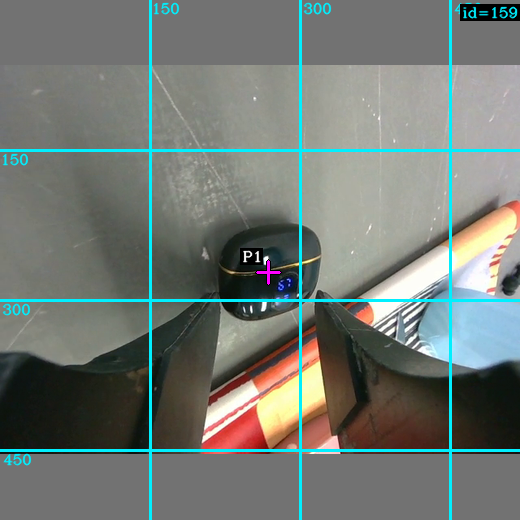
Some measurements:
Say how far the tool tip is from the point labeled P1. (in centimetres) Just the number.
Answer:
1.8
